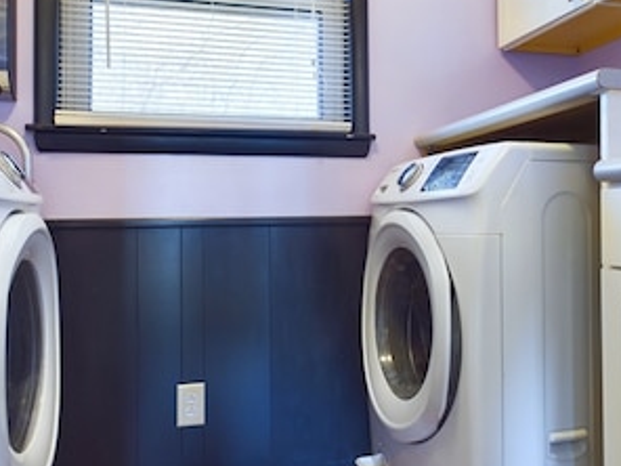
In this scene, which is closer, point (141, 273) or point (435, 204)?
point (435, 204)

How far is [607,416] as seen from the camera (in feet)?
3.58

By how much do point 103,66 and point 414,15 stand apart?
100 centimetres

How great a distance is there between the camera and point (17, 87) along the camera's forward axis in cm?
190

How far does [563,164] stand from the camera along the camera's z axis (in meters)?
1.26

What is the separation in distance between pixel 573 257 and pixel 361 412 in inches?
40.2

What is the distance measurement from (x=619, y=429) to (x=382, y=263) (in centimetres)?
79

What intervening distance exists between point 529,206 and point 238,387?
3.68 ft

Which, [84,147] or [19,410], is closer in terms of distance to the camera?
[19,410]

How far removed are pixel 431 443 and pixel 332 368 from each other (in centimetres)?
64

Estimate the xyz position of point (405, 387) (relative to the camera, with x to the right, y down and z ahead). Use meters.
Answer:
(0.26, 0.41, 1.64)

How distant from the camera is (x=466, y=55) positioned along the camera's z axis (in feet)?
7.01

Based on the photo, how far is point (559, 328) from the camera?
4.12 ft

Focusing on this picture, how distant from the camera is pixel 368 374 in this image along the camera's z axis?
1.73 metres

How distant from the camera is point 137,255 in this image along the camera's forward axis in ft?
6.37

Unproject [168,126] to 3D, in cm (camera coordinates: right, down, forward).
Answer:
(-40, -31, 194)

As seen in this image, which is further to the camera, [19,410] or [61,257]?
[61,257]

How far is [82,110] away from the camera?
6.37ft

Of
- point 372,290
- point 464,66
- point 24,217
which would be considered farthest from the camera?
point 464,66

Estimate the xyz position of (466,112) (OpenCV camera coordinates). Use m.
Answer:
(0.55, -0.42, 2.13)

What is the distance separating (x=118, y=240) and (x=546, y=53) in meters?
1.58

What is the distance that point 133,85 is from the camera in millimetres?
1972

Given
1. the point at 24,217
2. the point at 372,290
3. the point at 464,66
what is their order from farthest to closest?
the point at 464,66, the point at 372,290, the point at 24,217
